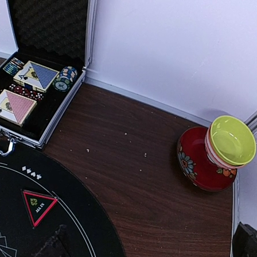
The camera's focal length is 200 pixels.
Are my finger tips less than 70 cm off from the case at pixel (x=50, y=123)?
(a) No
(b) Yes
b
